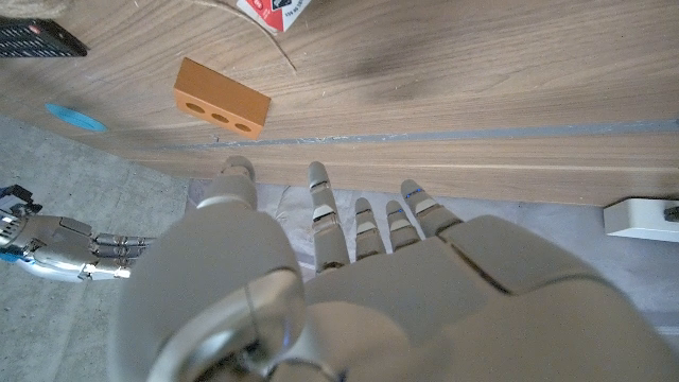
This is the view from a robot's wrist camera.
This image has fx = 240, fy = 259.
Not the length, the width: how wide is the wooden block in m? Return JSON. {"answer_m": 0.058}
How far into the scene is the wooden block, counting from the camera in m? Return JSON. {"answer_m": 0.276}
